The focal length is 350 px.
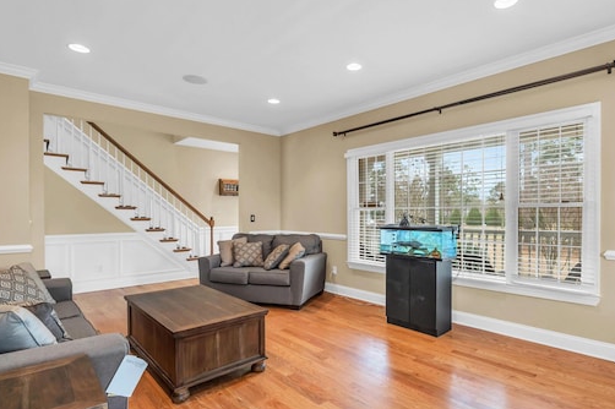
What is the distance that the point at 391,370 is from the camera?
263cm

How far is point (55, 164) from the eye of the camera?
223 inches

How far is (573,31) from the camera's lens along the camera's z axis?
2.66m

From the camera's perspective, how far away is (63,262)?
557cm

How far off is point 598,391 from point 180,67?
172 inches

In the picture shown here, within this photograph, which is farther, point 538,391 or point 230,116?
point 230,116

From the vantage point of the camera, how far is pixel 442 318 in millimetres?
3356

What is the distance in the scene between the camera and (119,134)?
6.62 m

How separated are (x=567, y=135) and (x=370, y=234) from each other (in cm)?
247

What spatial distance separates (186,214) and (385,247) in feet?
14.4

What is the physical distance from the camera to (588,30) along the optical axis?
104 inches

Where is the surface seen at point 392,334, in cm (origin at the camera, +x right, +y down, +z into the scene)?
(85, 129, 338)

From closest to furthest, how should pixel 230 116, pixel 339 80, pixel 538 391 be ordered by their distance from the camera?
pixel 538 391 < pixel 339 80 < pixel 230 116

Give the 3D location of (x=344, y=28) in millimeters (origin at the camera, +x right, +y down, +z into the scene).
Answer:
(299, -1353, 2759)

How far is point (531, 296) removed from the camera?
3.04m

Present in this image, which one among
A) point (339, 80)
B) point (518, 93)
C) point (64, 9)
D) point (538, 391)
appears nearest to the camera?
point (538, 391)

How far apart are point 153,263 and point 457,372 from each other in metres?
5.33

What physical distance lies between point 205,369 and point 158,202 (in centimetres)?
477

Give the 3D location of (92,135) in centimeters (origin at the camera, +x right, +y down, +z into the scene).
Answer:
(-345, -111, 613)

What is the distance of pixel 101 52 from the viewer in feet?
10.9

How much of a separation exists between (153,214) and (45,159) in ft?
5.55

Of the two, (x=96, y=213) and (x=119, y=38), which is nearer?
(x=119, y=38)

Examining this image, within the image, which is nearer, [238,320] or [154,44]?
[238,320]
